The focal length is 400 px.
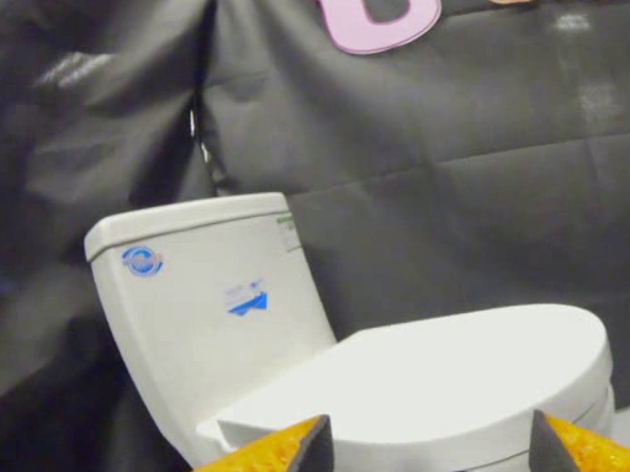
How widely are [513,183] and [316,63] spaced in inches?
21.06

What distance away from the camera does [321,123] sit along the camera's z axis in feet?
2.823

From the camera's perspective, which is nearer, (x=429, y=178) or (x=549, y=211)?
(x=549, y=211)

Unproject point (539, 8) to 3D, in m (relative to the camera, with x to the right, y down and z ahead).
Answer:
(0.410, -0.572, 0.625)

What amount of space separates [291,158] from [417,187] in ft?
0.966

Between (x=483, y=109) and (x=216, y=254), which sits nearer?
(x=216, y=254)

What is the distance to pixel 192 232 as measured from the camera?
57.2cm

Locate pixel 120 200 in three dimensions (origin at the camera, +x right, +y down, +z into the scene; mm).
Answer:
(-395, -86, 737)

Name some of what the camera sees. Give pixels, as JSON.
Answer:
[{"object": "white toilet", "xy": [381, 388]}]

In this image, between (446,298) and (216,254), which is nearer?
(216,254)

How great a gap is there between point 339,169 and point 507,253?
0.396m

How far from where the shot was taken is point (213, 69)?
953 millimetres

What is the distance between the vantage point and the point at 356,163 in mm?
827

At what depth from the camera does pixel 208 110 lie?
950 millimetres

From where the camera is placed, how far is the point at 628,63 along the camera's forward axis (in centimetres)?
55.6

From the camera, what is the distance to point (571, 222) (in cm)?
64.2

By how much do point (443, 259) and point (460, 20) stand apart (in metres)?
0.586

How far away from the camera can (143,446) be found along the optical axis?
635mm
